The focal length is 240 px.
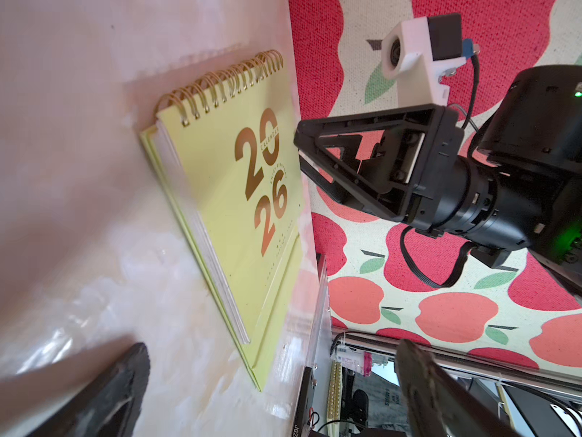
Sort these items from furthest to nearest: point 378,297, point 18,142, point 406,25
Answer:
point 378,297, point 406,25, point 18,142

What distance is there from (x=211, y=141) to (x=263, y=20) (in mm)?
125

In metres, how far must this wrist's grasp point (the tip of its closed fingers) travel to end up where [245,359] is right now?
0.098

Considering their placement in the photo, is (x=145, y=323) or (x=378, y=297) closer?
(x=145, y=323)

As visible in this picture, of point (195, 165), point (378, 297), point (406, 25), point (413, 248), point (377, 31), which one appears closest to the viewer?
point (195, 165)

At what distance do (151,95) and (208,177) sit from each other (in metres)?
0.040

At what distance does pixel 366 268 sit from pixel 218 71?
48.8cm

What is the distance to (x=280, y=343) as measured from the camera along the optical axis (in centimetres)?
26.6

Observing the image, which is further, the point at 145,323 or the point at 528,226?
the point at 528,226

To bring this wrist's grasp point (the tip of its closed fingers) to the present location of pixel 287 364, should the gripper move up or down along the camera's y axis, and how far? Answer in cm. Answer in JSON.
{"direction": "down", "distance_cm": 11.4}

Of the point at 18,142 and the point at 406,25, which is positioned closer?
the point at 18,142

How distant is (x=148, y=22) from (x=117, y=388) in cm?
11.8

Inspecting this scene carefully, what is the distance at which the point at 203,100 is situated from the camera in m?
0.108

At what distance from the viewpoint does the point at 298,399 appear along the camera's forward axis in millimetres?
361

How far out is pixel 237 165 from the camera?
141mm

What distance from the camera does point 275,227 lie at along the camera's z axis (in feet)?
0.695

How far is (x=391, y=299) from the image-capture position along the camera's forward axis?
0.579m

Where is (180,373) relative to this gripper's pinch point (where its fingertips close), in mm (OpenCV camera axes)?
(-44, 21, 18)

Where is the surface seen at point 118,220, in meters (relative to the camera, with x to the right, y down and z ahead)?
(-0.060, 0.001, 0.079)

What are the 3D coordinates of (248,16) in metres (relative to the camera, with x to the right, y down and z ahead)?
(-0.028, -0.126, 0.158)

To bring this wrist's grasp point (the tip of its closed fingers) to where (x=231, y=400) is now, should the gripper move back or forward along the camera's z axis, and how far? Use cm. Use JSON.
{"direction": "forward", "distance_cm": 6.9}

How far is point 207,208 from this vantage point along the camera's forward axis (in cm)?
11.6

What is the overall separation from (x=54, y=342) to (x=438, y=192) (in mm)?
194

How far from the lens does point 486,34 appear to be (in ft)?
0.921

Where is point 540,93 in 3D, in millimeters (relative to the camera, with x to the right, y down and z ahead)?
(165, -79, 178)

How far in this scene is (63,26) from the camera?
0.194ft

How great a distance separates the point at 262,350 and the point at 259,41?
22.8cm
